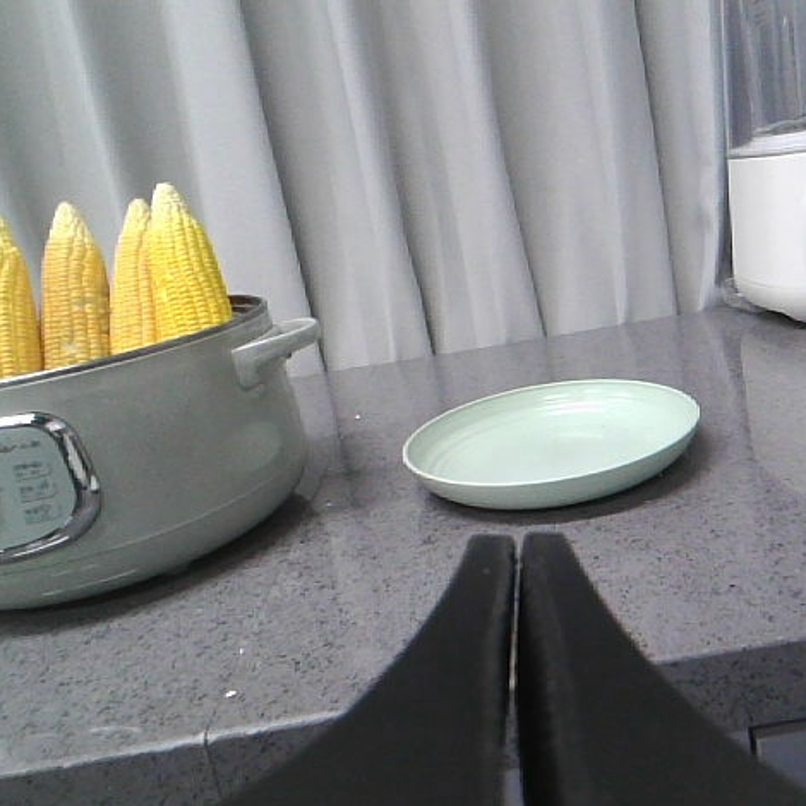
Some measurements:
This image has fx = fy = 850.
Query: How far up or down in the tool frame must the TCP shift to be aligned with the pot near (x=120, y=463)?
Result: down 0.129 meters
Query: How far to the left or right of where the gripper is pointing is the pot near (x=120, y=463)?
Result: left 0.207 meters
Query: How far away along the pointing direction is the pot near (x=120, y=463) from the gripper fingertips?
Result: approx. 0.306 meters
